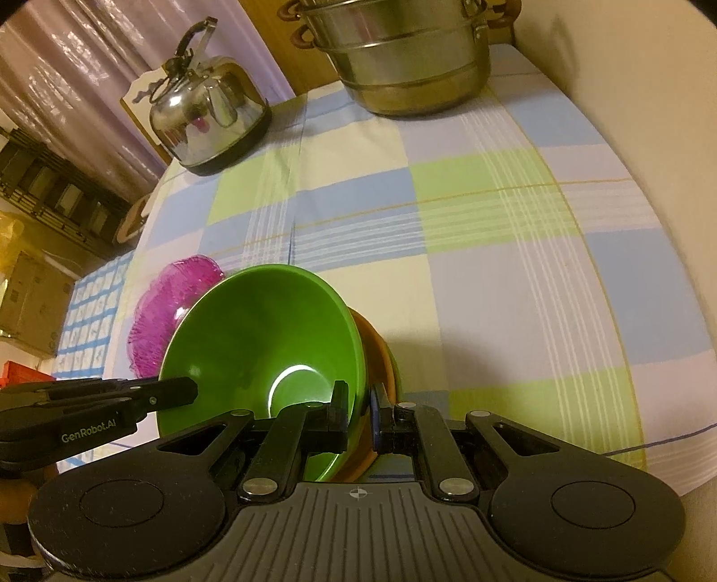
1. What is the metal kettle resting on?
The kettle is resting on the table, which is covered by a checkered tablecloth.
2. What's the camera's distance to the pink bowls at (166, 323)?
approximately 41.6 cm
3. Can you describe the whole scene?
A black robotic gripper is reaching over a table covered with a pastel checkered cloth, with colorful bowls between its jaws and beside them. A shiny kettle and a stacked metal pot stand at the far end of the table. A shiny, light purplish curtain hangs in the background on the left, and a plain wall is on the right.
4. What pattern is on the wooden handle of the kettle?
The kettle's handle isn't wooden with a pattern; it is plain and dark.
